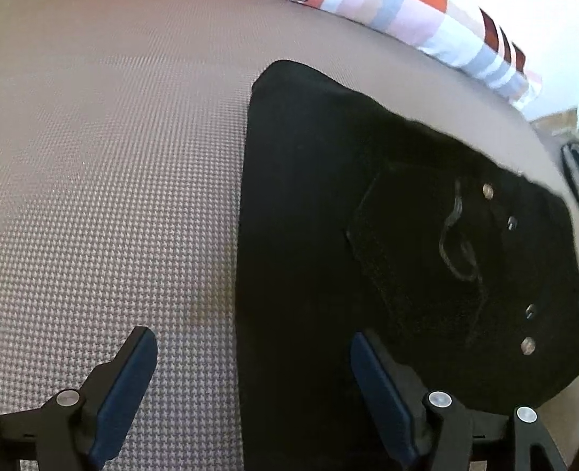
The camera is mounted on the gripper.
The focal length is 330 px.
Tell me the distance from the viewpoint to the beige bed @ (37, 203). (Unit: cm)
13.3 centimeters

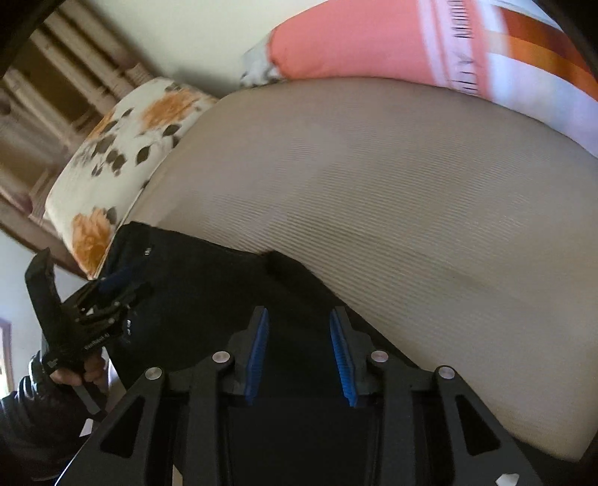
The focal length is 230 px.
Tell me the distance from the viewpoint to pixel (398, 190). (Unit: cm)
17.6 centimeters

